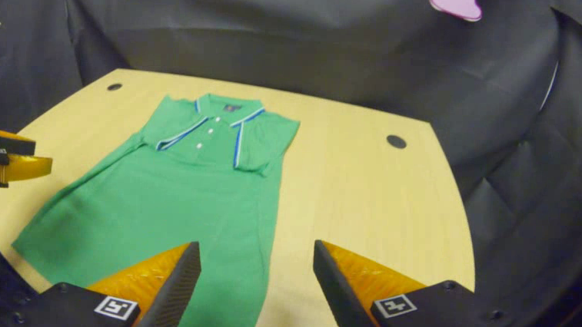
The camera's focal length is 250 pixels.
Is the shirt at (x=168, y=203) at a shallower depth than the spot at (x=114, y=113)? yes
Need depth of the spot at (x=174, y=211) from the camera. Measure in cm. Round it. 34 centimetres
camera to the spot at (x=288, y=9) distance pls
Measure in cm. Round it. 51 centimetres
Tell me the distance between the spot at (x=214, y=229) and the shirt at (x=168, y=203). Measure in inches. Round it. 4 inches
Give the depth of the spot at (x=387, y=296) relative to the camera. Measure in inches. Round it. 3 inches
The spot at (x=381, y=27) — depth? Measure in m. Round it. 0.49 metres
